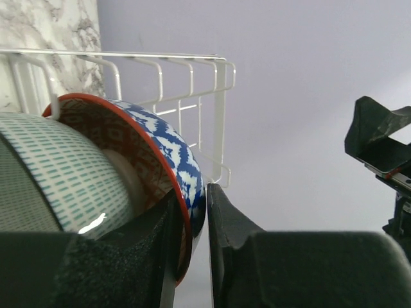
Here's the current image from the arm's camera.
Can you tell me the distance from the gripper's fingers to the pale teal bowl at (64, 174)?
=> About 0.073 meters
